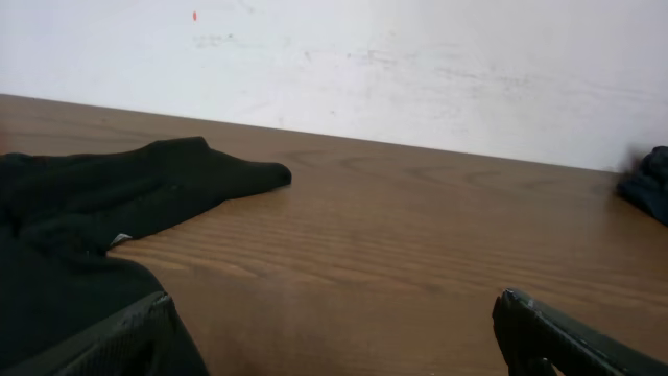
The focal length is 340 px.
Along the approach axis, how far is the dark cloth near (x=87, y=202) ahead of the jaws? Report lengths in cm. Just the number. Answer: 22.2
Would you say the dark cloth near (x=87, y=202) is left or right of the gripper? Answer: left
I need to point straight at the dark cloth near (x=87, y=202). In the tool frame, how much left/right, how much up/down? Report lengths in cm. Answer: 24.7 left, then 8.7 down
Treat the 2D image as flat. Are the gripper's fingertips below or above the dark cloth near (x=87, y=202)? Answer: below
